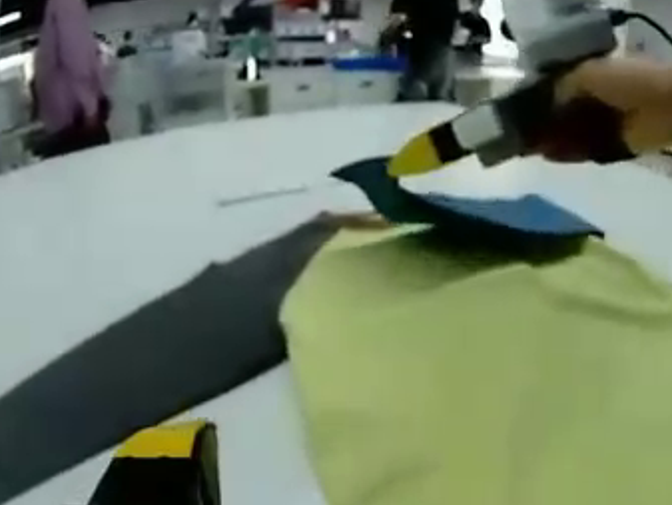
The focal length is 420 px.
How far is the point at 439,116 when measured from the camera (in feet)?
3.299

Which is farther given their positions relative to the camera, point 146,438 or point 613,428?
point 613,428

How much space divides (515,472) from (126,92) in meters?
2.446

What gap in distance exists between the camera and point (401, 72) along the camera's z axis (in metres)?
2.487

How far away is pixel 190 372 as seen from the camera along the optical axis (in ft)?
0.855

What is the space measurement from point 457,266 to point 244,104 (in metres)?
2.256

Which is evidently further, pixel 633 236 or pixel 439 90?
pixel 439 90

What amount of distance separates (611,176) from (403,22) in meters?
2.119

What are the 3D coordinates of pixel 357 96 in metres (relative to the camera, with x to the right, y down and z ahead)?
(0.098, -0.937, 2.462)

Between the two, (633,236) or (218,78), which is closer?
(633,236)

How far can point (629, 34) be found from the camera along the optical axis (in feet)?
12.147

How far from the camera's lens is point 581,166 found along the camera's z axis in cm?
62.5

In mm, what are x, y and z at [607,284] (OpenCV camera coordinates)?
(226, 28, 303)

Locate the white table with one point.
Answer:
[46, 236]

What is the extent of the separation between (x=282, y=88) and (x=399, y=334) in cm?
229.2

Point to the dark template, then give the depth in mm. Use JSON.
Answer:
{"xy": [124, 368], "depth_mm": 265}

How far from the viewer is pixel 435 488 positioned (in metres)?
0.175

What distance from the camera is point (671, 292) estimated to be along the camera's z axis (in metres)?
0.279

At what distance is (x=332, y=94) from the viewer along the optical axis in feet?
7.892

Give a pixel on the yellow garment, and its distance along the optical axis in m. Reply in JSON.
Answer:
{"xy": [523, 420], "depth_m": 0.201}
